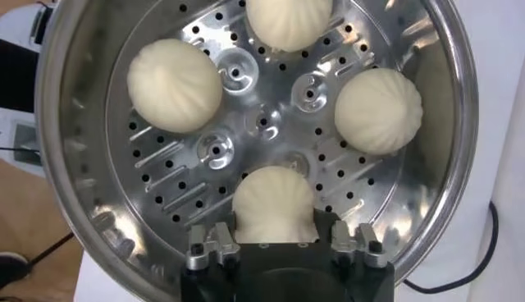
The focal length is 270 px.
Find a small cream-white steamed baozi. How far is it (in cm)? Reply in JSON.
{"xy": [378, 105], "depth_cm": 20.9}
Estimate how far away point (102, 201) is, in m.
0.216
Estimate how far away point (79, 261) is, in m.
1.127
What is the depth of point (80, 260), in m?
1.126
